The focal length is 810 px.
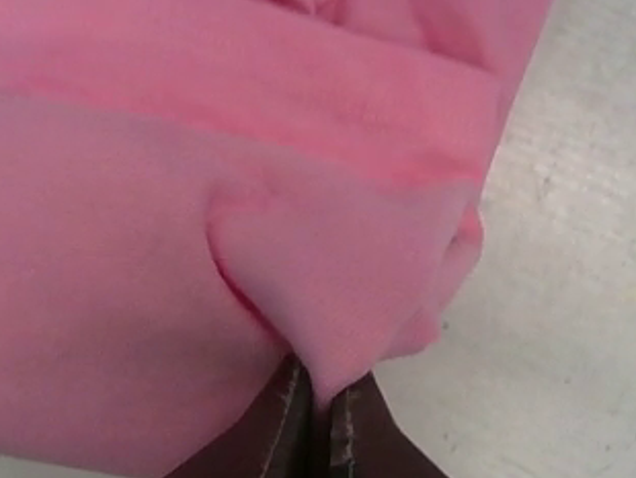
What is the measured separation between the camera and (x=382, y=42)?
0.221 metres

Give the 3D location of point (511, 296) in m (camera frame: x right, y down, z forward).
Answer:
(0.060, 0.018, 0.245)

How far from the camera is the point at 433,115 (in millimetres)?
216

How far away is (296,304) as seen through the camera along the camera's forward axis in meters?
0.133

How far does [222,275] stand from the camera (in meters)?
0.142

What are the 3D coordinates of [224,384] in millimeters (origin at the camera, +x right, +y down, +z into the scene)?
(-17, 27, 146)

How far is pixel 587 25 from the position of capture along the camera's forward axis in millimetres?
238

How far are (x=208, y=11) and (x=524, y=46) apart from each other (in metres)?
0.089

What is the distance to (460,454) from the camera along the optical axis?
25.0 cm

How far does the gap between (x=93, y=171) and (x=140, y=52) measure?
0.270 ft

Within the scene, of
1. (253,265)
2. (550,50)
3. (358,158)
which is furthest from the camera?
(550,50)

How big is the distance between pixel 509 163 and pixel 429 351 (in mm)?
63

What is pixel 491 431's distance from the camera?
9.79 inches

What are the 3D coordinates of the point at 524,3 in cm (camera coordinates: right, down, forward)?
(5.9, -6.7, 22.9)

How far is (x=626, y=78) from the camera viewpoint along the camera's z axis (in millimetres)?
239

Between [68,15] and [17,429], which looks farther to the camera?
[68,15]

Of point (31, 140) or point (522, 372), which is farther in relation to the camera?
point (522, 372)

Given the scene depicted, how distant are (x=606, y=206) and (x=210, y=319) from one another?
149 millimetres

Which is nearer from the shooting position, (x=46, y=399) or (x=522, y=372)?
(x=46, y=399)

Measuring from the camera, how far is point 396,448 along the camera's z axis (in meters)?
0.099

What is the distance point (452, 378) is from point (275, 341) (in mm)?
120

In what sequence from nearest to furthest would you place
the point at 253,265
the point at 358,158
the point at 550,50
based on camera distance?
1. the point at 253,265
2. the point at 358,158
3. the point at 550,50

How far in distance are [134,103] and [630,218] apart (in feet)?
0.487
